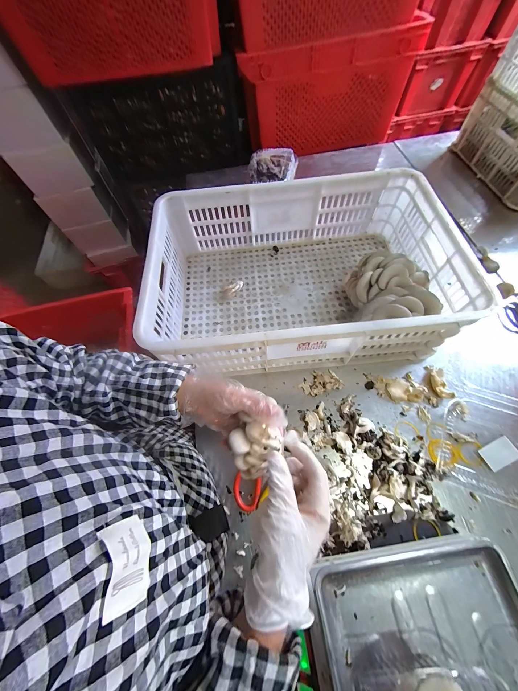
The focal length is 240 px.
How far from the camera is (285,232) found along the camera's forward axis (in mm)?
655

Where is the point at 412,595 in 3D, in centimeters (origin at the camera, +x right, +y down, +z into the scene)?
(19.0, 31.0, 29.6)

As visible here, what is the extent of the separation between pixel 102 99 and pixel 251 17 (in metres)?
0.556

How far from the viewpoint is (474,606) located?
289 millimetres

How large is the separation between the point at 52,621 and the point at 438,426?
1.887ft

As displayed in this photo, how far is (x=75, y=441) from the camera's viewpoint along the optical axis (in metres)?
0.190

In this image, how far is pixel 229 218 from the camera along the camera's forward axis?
1.995 ft

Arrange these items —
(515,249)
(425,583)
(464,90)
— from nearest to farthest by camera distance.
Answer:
(425,583) → (515,249) → (464,90)

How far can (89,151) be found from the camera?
125.0 centimetres

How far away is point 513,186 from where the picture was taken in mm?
694

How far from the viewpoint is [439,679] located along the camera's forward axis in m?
0.232

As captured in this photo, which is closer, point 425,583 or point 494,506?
point 425,583

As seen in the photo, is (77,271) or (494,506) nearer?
(494,506)

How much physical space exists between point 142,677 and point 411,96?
8.109 feet

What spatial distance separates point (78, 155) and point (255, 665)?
1.931 m

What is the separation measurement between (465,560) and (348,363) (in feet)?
1.082

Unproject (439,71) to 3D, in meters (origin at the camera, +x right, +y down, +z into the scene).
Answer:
(1.073, -1.624, 1.414)

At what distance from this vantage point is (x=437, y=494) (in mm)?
420

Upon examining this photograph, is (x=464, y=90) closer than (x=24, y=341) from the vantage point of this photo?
No

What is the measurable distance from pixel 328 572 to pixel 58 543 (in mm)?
311

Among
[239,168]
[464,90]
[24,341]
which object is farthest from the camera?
[464,90]

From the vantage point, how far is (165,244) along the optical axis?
0.537m

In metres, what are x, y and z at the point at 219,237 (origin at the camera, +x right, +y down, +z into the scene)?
(-0.110, -0.299, 0.658)
